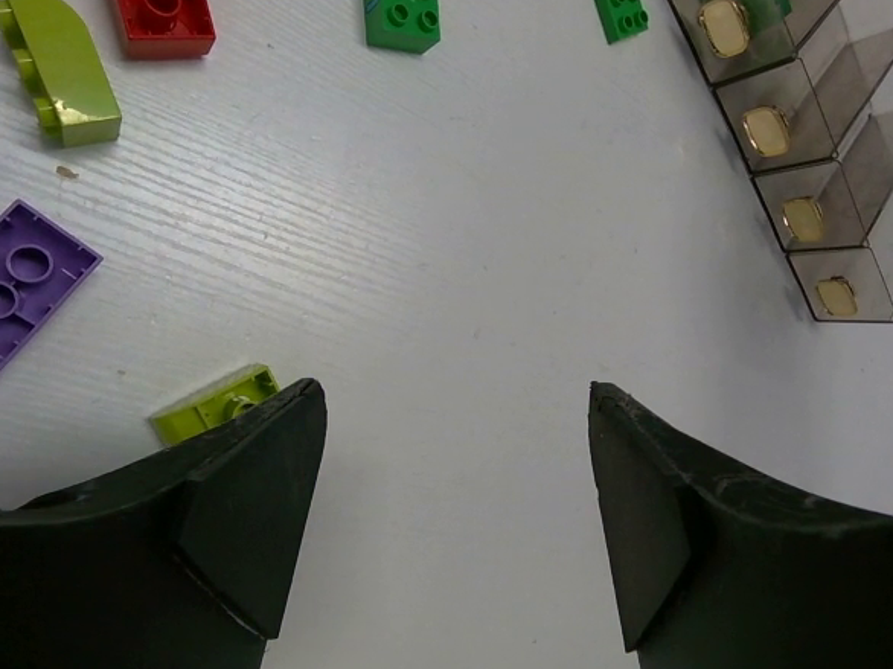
Carrying the curved yellow-green brick near <49, 40> to the small green brick near <401, 2> means a horizontal move to the right in the frame.
Carrying the small green brick near <401, 2> to the purple brick near <46, 264> means a horizontal move to the left in the frame.
Considering only the image's vertical axis, the way the purple brick near <46, 264> lies from the curved yellow-green brick near <49, 40> is down.
